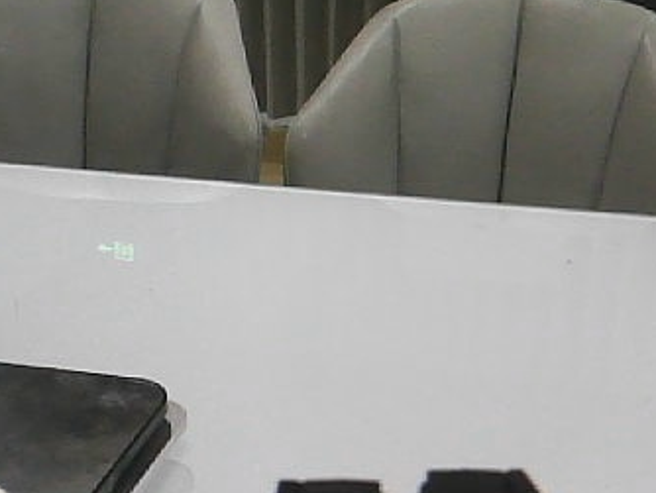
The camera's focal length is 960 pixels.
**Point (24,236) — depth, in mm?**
776 mm or so.

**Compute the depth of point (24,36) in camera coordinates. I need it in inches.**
I'd say 48.3 in.

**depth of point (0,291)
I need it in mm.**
Depth: 676 mm.

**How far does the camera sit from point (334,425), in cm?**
The depth is 51.1 cm.

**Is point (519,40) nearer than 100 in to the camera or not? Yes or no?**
yes

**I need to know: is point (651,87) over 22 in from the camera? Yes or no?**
yes

